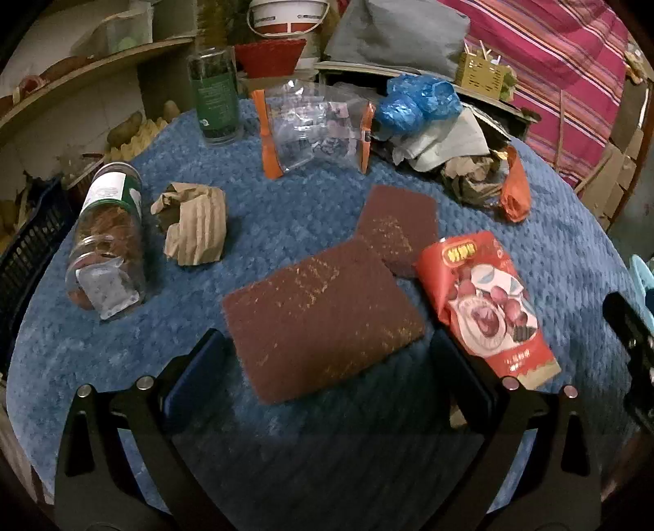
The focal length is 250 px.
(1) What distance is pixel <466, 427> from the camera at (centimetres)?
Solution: about 8.7 centimetres
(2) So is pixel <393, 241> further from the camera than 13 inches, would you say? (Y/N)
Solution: N
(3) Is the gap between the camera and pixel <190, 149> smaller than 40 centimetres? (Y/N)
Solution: Y
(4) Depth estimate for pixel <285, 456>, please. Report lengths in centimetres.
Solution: about 8.1 centimetres
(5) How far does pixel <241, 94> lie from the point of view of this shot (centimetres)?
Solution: about 59.1 centimetres
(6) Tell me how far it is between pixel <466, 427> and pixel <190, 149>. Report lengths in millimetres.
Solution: about 374 millimetres
